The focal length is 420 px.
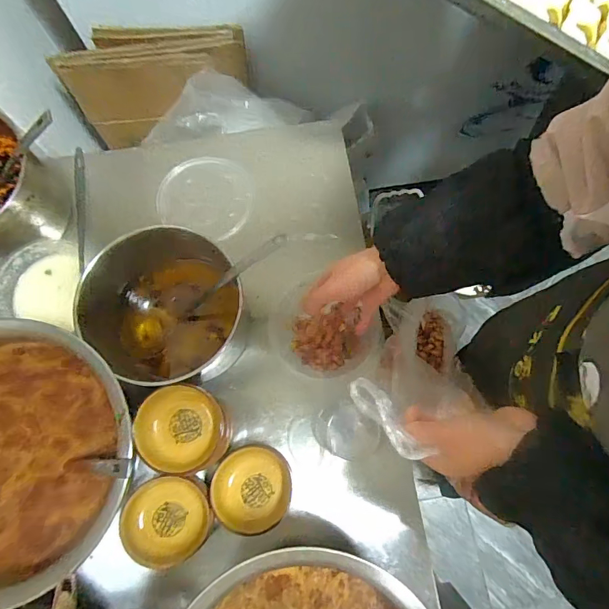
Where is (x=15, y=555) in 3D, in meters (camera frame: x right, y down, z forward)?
(-0.319, 0.281, 0.475)

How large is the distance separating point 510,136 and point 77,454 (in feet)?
3.909

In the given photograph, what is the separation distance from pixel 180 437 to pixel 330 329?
0.232 m

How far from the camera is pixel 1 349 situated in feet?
1.797

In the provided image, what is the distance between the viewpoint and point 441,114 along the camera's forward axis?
1.058 m

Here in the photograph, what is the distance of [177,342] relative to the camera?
2.015 ft

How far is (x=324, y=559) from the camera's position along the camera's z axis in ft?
1.328

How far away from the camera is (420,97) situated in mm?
1003

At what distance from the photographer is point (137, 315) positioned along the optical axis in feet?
2.031

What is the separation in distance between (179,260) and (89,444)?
0.269 metres

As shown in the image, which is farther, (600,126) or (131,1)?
(131,1)

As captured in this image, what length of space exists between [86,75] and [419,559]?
2.883 ft

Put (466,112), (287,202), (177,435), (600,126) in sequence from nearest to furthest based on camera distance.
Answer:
(600,126)
(177,435)
(287,202)
(466,112)

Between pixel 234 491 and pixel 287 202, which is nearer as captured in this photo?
pixel 234 491

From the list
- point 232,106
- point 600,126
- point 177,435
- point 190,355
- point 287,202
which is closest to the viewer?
point 600,126

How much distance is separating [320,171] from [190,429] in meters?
0.446

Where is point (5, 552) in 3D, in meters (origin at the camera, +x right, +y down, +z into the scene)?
(-0.330, 0.277, 0.476)

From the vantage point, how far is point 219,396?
64.0 centimetres

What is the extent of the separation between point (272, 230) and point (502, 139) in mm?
803

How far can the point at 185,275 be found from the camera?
0.630m

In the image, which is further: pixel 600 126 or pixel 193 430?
pixel 193 430

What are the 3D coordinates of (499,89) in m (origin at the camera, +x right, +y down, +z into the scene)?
(0.460, -0.499, 0.994)

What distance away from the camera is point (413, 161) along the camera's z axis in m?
1.190
